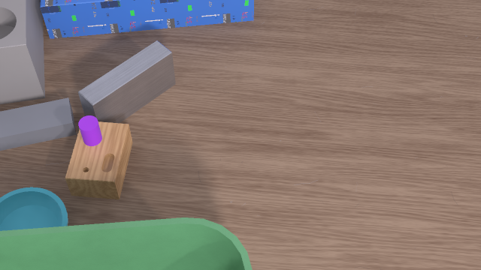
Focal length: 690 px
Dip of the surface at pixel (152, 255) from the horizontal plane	90 degrees
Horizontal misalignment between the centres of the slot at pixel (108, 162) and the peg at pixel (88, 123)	31 millimetres
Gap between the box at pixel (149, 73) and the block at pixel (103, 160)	4 millimetres
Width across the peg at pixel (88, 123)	17 millimetres
